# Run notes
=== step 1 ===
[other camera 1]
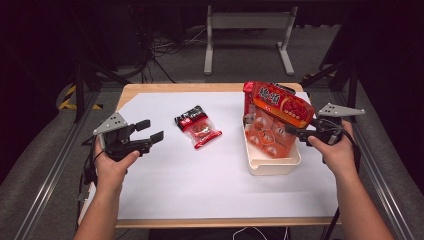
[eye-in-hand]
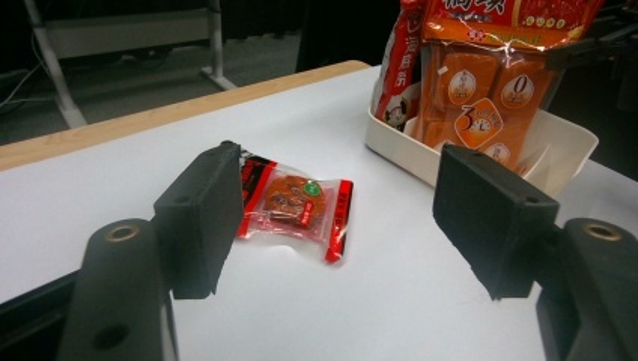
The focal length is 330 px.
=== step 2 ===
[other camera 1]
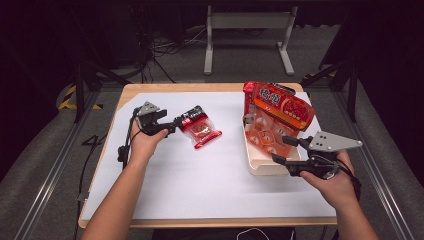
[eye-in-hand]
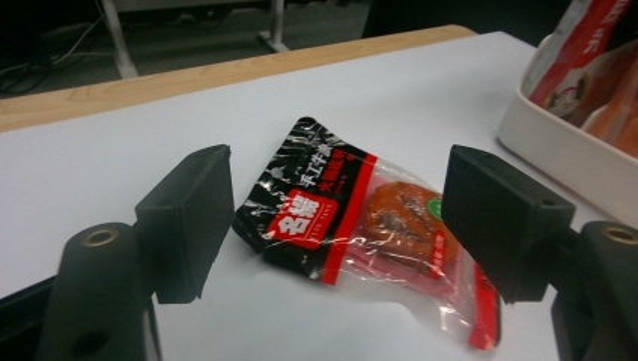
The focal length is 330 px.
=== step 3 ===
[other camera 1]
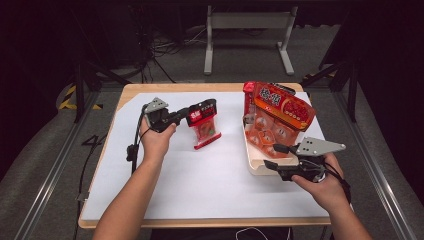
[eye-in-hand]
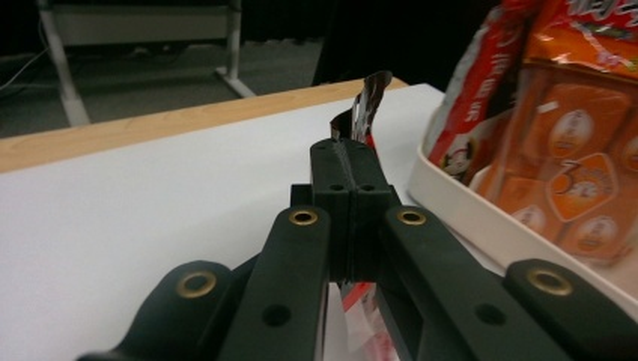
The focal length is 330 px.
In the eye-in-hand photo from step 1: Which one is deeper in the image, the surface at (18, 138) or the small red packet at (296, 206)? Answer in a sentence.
Out of the small red packet at (296, 206) and the surface at (18, 138), the one further from the camera is the surface at (18, 138).
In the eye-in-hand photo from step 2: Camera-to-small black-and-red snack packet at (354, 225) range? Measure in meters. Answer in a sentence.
The small black-and-red snack packet at (354, 225) lies at roughly 0.192 meters from the camera.
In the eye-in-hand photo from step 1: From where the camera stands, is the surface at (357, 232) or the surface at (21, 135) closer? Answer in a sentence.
For the surface at (357, 232) versus the surface at (21, 135), closer to the camera is the surface at (357, 232).
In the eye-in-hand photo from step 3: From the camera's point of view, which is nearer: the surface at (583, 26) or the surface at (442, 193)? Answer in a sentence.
Of the surface at (583, 26) and the surface at (442, 193), the lower depth value goes to the surface at (583, 26).
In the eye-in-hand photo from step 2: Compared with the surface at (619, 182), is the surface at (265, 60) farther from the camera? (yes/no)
yes
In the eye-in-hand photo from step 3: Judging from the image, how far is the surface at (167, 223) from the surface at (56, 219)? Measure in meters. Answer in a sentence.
The surface at (56, 219) lies at a distance from the surface at (167, 223) of about 0.073 meters.
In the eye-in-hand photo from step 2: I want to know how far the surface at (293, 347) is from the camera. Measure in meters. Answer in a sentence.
The surface at (293, 347) lies at roughly 0.157 meters from the camera.
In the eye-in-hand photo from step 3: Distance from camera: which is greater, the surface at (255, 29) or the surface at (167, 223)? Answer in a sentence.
For the surface at (255, 29) versus the surface at (167, 223), the deeper object is the surface at (255, 29).
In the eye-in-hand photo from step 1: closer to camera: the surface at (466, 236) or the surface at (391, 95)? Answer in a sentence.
Comparing the surface at (466, 236) with the surface at (391, 95), the nearer to the camera is the surface at (466, 236).
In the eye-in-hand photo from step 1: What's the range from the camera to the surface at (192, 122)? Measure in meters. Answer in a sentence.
Along the camera's viewing axis, the surface at (192, 122) is 0.428 meters out.
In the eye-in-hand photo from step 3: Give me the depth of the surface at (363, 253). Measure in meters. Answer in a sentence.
The surface at (363, 253) has a depth from the camera of 0.088 meters.
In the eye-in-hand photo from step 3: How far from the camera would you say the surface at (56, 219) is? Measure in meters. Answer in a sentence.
The surface at (56, 219) sits 0.226 meters from the camera.
